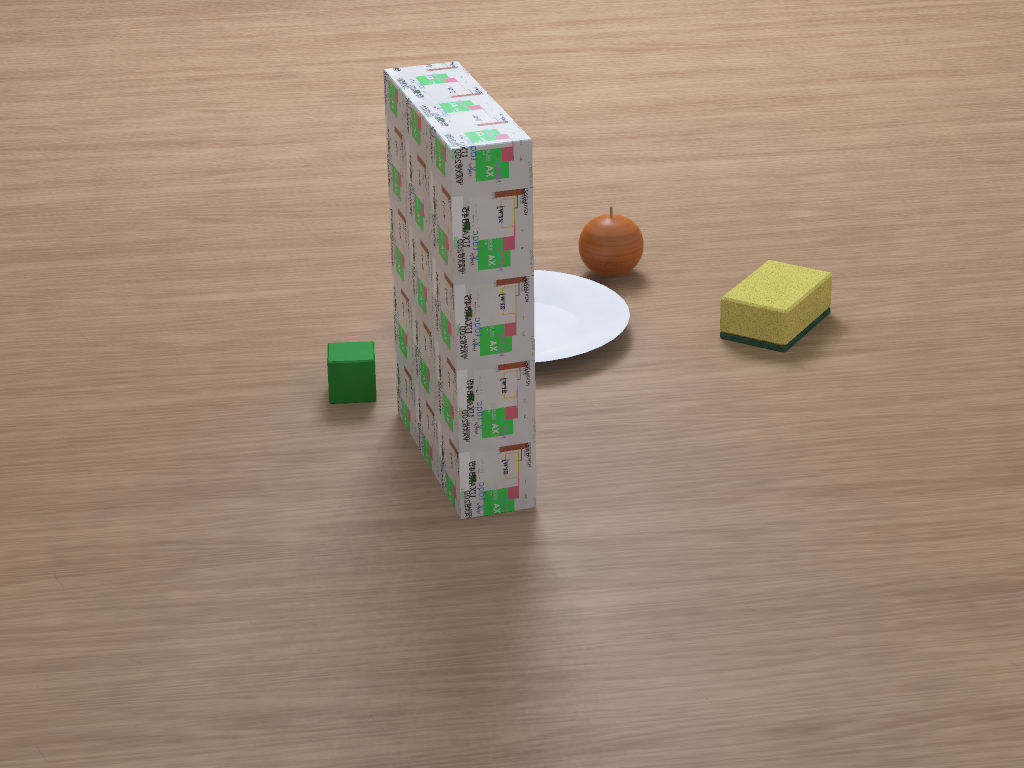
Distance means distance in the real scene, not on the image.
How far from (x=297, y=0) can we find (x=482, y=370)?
1.44m

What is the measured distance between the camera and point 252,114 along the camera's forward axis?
2542mm

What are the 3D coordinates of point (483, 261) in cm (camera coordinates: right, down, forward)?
(-2.0, -8.8, 160.1)

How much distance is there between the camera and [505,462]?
5.499ft

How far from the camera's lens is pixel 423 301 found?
1.70 metres

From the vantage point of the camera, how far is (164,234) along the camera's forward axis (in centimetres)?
221.6

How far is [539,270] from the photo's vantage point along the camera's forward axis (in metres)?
2.08

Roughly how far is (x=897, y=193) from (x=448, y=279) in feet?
2.66

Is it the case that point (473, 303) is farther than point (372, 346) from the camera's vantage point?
No

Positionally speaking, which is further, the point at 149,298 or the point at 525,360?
the point at 149,298

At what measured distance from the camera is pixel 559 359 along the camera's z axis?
1940 mm

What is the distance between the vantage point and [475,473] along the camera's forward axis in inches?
65.84

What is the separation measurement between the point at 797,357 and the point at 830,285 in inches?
3.97

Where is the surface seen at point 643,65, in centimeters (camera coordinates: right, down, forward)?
(15.8, -38.3, 268.3)

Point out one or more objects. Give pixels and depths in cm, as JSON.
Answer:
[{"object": "sponge", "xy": [775, 306], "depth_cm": 193.6}, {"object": "box", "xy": [463, 285], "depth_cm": 160.4}]

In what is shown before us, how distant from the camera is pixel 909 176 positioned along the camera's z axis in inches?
91.75

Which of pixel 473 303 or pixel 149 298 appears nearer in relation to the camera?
pixel 473 303

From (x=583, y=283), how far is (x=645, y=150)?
0.41 metres
